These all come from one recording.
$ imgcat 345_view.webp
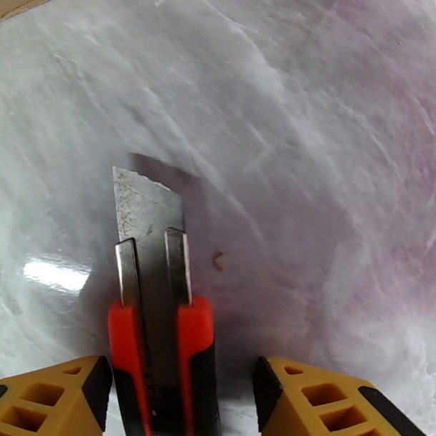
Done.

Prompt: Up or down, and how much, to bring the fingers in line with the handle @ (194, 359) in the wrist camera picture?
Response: Up by 0.7 inches

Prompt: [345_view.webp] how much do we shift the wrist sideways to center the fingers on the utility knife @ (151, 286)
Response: Left by 0.4 inches

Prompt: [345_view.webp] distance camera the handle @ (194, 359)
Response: 2.9 inches

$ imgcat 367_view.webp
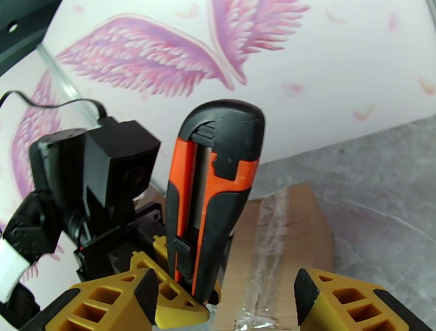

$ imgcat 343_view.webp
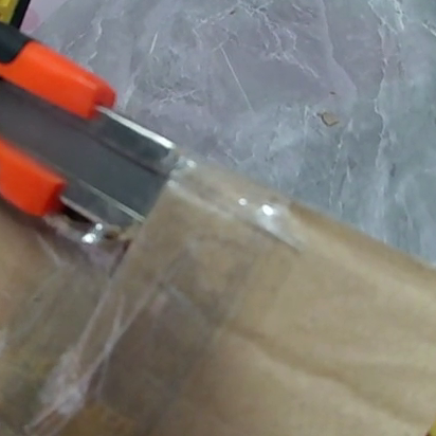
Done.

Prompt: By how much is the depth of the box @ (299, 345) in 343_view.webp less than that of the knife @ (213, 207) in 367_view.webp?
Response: 1.5 inches

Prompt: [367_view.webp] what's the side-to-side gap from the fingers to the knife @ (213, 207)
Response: Left by 0.3 inches

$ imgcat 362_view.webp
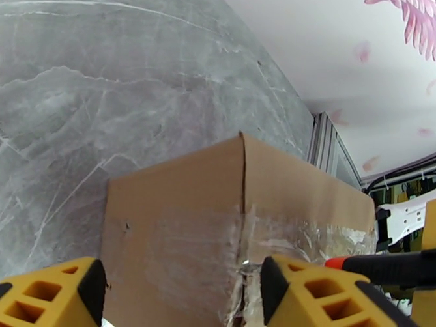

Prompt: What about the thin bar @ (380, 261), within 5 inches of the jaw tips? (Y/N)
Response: Y

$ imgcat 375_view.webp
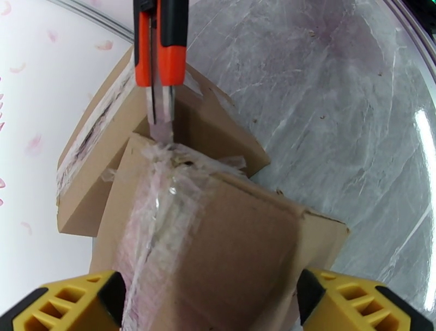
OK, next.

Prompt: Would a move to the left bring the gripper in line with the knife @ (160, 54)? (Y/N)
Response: Y

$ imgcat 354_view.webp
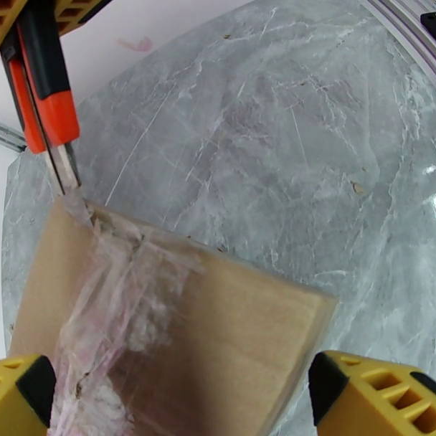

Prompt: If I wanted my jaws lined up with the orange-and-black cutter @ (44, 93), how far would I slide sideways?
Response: Left by 2.1 inches

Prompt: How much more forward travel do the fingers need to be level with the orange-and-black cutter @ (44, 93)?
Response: 1.9 inches

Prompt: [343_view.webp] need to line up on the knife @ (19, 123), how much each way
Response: Left by 1.4 inches and up by 2.3 inches

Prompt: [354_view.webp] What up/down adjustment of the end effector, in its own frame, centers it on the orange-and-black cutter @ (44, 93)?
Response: Up by 3.3 inches

